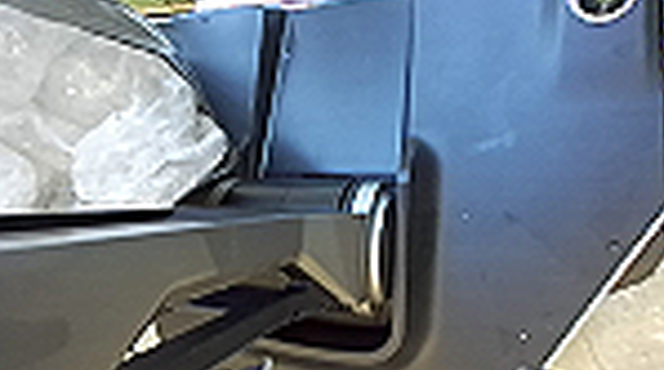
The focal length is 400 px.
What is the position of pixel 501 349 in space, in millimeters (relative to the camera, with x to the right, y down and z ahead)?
(160, 156, 373)

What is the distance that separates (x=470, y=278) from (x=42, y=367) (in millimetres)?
345

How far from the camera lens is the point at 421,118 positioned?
0.423m

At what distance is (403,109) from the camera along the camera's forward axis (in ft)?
1.440

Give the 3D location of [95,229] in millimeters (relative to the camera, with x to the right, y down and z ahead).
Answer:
(-83, 16, 143)

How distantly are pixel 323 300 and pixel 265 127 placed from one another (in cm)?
27.4

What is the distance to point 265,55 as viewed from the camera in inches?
20.40

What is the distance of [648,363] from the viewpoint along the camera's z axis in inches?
22.98

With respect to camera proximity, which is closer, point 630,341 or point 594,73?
point 594,73

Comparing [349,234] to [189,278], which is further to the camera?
[349,234]

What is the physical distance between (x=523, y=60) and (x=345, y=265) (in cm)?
26.7

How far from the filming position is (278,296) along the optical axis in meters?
0.282

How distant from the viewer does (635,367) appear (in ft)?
1.938

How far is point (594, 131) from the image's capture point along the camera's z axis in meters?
0.365

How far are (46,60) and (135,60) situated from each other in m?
0.063

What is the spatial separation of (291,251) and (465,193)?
0.693 ft

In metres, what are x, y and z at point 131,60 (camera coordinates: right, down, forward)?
(-0.166, -0.103, 0.339)

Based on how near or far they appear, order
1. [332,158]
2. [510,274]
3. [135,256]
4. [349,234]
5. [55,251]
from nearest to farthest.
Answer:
[55,251]
[135,256]
[349,234]
[510,274]
[332,158]

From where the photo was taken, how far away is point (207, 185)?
0.418m

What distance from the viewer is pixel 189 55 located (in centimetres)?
55.0

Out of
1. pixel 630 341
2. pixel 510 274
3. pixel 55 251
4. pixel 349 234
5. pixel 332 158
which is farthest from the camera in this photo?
pixel 630 341

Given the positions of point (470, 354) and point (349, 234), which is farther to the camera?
point (470, 354)

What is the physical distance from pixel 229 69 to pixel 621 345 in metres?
0.700
